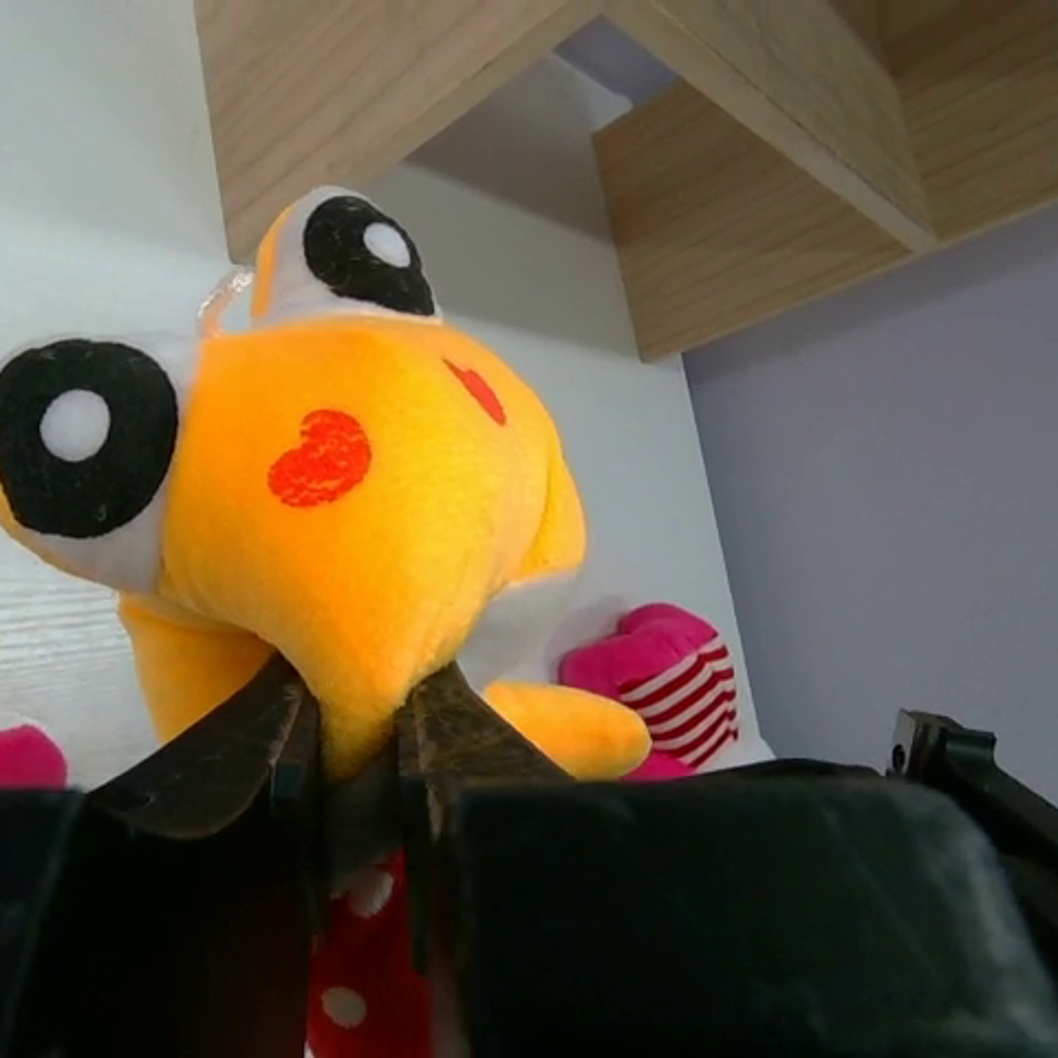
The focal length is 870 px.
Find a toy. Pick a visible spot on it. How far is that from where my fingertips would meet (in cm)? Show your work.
Where the fingertips would meet: at (371, 635), depth: about 14.9 cm
Toy: at (327, 486), depth: about 11.4 cm
Ahead = object depth - fingertip depth = 11.4 - 14.9 = -3.5 cm
Right of the fingertips: about -0.4 cm
Down from the fingertips: about -2.4 cm
Straight-line distance = sqrt(ahead^2 + right^2 + down^2) = sqrt((-3.5)^2 + (-0.4)^2 + (-2.4)^2) = 4.3 cm
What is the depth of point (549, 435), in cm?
15.2
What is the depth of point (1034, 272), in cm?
60.2
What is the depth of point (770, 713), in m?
0.737
